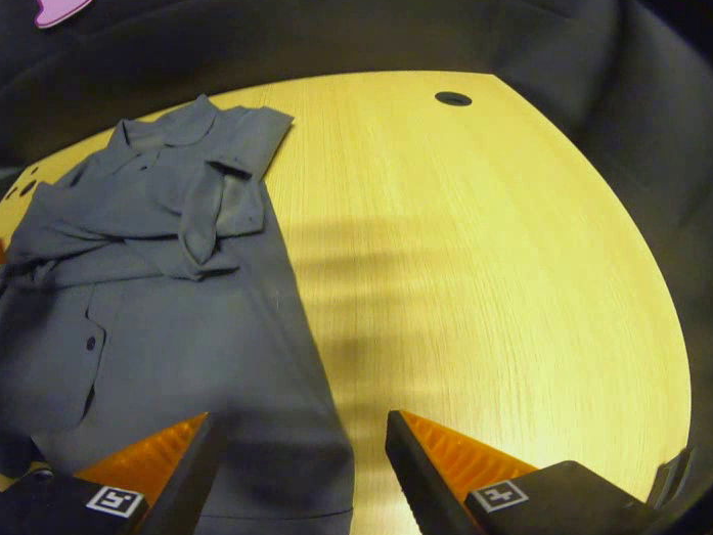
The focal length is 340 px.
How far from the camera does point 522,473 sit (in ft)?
0.26

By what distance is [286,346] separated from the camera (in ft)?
0.70

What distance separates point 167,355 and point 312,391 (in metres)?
0.12

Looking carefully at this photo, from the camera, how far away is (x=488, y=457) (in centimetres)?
9.4

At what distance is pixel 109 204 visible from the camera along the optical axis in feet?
0.91

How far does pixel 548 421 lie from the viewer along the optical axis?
6.90 inches

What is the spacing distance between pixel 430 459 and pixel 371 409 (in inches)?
3.91

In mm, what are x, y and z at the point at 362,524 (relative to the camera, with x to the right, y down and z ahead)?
(15, 177, 144)

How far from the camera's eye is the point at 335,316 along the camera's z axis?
0.23m

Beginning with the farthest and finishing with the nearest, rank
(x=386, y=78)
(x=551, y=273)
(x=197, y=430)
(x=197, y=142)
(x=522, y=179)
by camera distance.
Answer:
1. (x=386, y=78)
2. (x=197, y=142)
3. (x=522, y=179)
4. (x=551, y=273)
5. (x=197, y=430)

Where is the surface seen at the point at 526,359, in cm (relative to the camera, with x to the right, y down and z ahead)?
(12.4, 7.1, 20.4)

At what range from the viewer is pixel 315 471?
163 mm

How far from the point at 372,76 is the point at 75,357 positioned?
2.023 feet

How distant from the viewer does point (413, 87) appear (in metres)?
0.45

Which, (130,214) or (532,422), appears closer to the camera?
(532,422)

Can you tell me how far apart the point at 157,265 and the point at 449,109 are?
0.42 m

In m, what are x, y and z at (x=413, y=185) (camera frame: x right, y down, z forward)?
(0.058, -0.090, 0.309)

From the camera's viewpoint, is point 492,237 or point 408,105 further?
point 408,105

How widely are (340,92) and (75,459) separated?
608 millimetres

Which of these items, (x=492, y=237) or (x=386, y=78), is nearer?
(x=492, y=237)

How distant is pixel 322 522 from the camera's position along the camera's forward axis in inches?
5.51

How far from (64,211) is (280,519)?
0.47 meters

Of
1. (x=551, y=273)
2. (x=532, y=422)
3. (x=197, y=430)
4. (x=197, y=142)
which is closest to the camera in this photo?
(x=197, y=430)
